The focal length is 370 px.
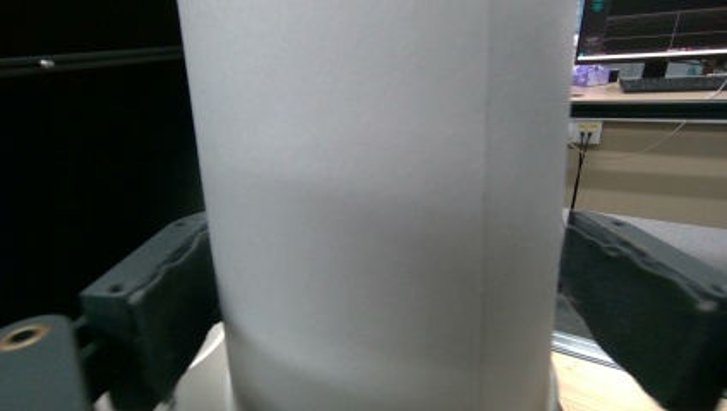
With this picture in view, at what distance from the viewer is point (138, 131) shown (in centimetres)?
113.7

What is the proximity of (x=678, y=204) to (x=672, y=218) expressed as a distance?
51 millimetres

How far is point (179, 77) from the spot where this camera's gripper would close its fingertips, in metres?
1.321

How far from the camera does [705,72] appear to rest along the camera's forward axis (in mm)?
1352

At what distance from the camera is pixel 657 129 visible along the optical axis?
1184 millimetres

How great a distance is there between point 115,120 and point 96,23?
0.262 m

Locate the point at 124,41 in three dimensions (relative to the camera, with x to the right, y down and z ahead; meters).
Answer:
(-0.692, -0.475, 1.074)

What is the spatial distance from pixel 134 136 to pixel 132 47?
0.260 m

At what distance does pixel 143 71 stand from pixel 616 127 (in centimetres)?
151.6

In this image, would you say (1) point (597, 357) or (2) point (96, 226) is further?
(2) point (96, 226)

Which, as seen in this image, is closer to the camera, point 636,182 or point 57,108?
point 57,108

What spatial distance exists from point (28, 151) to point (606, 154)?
67.38 inches

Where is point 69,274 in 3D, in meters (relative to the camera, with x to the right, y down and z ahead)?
(-0.826, 0.197, 1.042)

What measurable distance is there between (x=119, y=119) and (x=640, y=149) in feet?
5.391

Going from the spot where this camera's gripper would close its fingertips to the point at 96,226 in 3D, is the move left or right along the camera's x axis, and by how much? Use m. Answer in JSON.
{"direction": "left", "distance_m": 0.787}

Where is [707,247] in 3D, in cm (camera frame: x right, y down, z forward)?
(139.2, 17.2, 149.3)

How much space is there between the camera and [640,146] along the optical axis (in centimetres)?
122.1

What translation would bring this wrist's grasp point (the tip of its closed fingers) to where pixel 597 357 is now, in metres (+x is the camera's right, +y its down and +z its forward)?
(0.261, 0.168, 0.312)

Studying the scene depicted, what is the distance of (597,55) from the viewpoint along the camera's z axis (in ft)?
4.704

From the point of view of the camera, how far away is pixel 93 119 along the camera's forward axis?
102.9 cm

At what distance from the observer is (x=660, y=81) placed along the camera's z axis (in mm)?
1307

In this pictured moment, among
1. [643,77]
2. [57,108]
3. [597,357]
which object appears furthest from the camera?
[643,77]

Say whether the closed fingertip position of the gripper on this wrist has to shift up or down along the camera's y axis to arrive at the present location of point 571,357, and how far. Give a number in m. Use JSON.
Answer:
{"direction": "down", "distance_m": 0.168}

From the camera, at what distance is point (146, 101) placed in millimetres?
1141

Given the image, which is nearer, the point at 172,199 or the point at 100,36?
the point at 100,36

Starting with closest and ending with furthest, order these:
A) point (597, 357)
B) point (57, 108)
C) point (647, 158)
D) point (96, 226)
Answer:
point (597, 357), point (57, 108), point (96, 226), point (647, 158)

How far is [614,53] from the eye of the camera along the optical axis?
1413 mm
